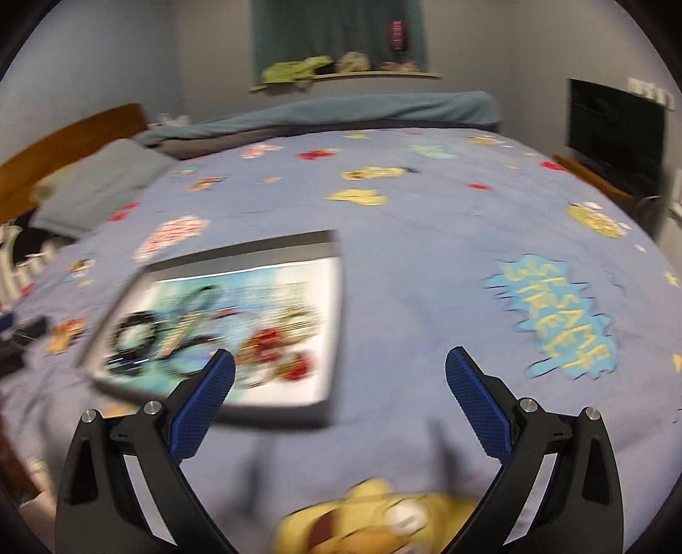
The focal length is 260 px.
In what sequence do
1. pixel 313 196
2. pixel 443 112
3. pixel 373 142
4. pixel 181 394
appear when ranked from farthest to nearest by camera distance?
pixel 443 112 > pixel 373 142 > pixel 313 196 > pixel 181 394

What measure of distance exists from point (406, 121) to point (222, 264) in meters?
0.997

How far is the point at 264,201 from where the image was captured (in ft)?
1.543

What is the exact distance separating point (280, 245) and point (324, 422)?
222 millimetres

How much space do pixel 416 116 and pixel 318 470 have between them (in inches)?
46.23

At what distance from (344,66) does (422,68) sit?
0.670 metres

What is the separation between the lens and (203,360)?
8.05 inches

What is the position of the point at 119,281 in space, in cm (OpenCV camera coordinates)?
(-38.1, 0.7, 33.4)

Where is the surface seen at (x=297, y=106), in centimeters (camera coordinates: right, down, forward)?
(-19.1, -76.4, 98.7)

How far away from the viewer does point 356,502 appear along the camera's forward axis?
10.7 centimetres

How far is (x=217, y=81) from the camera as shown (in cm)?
165.8

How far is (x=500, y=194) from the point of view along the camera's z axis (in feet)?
1.251

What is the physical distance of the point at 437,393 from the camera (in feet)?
0.509

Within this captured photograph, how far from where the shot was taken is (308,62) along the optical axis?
63.40 inches

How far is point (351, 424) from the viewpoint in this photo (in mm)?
147

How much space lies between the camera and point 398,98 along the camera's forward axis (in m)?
0.943

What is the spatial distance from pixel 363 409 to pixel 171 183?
94.3 cm

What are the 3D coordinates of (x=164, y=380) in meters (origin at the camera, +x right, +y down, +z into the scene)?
(-0.161, 0.095, 0.187)

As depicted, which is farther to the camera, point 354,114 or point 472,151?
point 354,114

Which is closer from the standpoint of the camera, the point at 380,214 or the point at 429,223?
the point at 429,223

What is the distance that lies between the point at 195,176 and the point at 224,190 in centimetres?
30.8

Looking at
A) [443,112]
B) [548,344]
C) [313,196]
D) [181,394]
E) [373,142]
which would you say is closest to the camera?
[181,394]

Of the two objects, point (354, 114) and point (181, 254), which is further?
point (354, 114)
